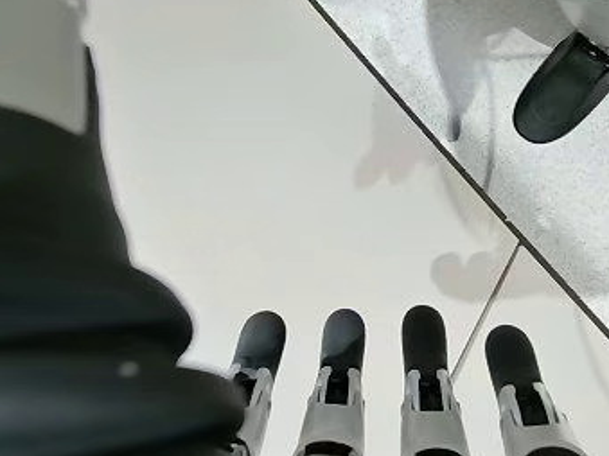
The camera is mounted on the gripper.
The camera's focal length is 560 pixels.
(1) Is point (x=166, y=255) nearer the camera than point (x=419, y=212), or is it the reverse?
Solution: point (x=166, y=255)
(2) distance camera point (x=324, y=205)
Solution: 322 mm
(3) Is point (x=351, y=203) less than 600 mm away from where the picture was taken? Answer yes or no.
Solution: yes
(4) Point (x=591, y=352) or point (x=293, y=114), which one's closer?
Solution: point (x=293, y=114)
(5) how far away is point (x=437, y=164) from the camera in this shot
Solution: 484 mm
